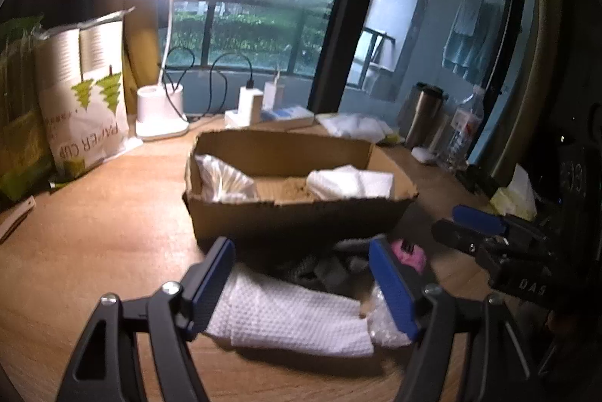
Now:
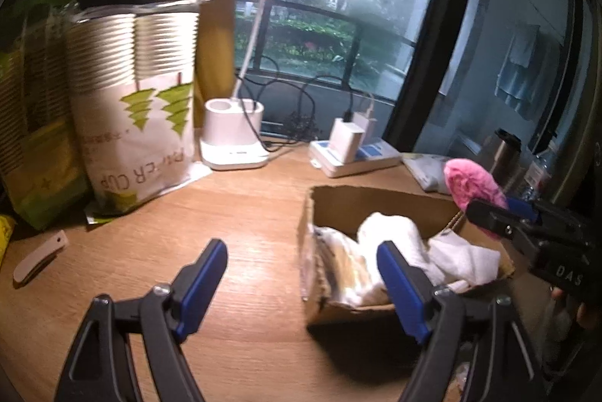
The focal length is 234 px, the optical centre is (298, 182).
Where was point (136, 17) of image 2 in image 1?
[80, 31]
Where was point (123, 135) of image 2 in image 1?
[73, 114]
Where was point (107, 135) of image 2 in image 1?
[63, 115]
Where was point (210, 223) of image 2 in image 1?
[137, 176]
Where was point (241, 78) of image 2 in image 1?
[162, 68]
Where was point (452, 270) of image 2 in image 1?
[335, 190]
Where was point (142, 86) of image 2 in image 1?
[85, 78]
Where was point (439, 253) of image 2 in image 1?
[323, 178]
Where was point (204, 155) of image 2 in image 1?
[137, 131]
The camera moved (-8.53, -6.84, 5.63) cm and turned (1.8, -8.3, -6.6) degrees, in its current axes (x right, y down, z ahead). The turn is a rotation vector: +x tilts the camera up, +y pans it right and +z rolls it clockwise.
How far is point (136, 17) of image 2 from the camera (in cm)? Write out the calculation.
Match in image 1: (80, 31)
Lens distortion: too large to triangulate
Depth ≈ 13.2 cm
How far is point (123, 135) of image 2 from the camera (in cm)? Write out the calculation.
Match in image 1: (73, 114)
Lens distortion: too large to triangulate
Depth ≈ 16.8 cm
